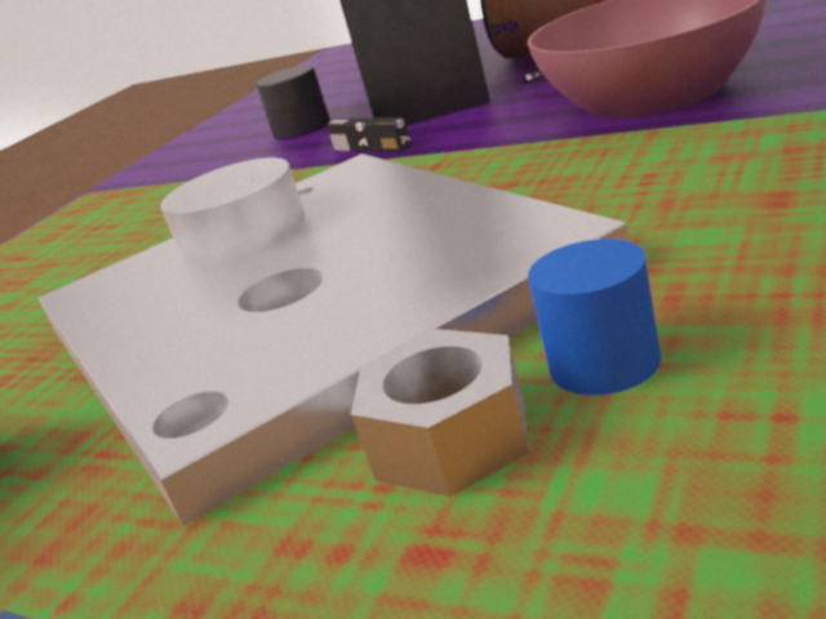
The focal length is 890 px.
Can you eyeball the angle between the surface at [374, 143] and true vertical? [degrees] Around 1°
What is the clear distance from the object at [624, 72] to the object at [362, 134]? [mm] Around 71 mm
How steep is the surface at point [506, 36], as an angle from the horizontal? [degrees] Around 65°
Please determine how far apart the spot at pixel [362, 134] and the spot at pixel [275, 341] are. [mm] Around 228 mm
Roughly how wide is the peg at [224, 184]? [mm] Around 53 mm
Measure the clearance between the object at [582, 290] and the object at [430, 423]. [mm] Around 10 mm
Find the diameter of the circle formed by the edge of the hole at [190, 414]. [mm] Around 21 mm
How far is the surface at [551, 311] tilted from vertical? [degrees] Around 0°
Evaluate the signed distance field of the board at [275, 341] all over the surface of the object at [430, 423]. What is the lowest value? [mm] Around 7 mm
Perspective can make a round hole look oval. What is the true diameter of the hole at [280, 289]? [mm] Around 30 mm
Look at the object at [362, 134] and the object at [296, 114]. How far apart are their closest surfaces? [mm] Around 52 mm
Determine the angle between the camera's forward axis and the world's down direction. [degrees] Around 64°
